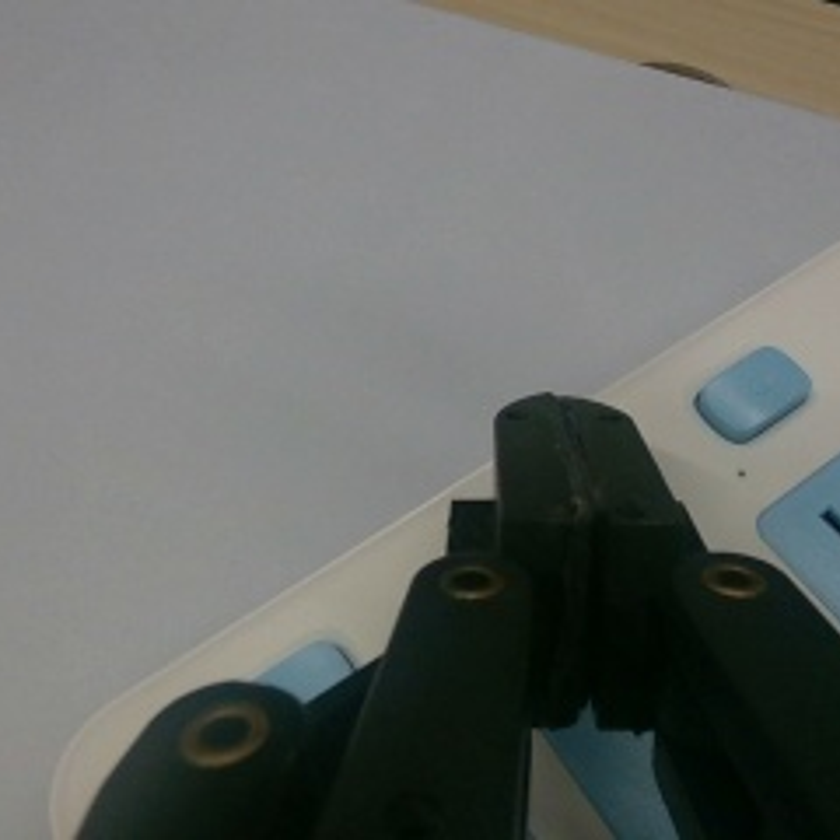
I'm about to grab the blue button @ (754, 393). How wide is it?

about 1.1 cm

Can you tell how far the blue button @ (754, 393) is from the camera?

about 12.2 cm

